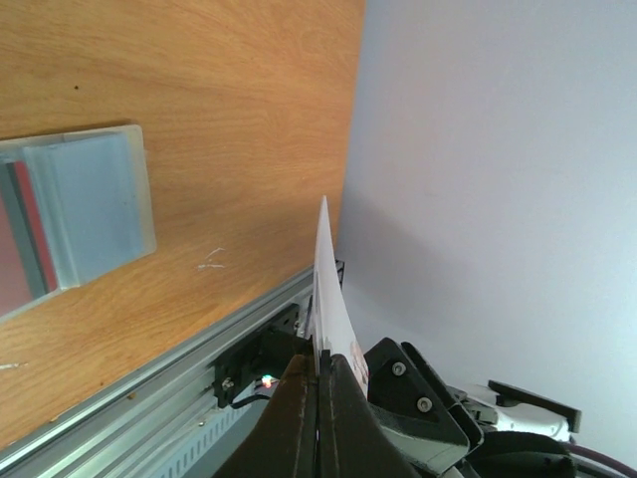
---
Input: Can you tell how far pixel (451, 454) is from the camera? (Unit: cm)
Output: Looks like 17.6 cm.
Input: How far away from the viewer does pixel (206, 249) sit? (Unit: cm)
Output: That's 40.1 cm.
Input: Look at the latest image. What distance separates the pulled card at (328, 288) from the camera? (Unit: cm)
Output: 10.4 cm.
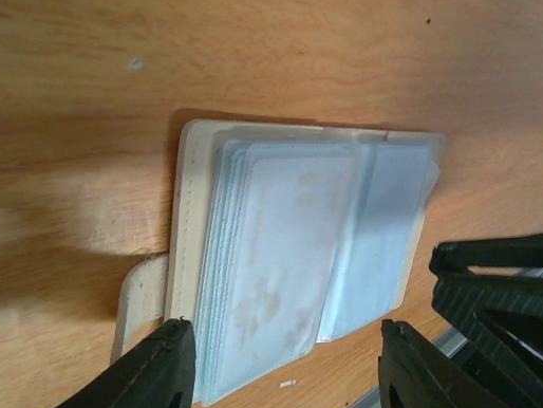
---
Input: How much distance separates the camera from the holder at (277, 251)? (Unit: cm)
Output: It's roughly 14.7 cm from the lens.
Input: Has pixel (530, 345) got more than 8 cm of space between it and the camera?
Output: yes
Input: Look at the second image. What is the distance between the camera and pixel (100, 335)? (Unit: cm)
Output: The camera is 12.1 cm from pixel (100, 335).
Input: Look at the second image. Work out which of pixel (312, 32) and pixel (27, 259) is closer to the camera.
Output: Pixel (27, 259) is closest.
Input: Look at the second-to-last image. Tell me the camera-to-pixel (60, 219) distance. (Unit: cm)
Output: 24.6 cm or so.
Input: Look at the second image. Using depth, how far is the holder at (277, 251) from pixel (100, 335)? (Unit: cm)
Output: About 6.1 cm, straight-line.
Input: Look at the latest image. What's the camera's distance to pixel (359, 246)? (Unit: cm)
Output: Roughly 19.1 cm from the viewpoint.
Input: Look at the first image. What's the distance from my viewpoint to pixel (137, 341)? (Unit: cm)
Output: It's 33.9 cm away.
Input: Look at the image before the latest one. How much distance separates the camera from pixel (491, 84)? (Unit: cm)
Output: It's roughly 62.5 cm from the lens.
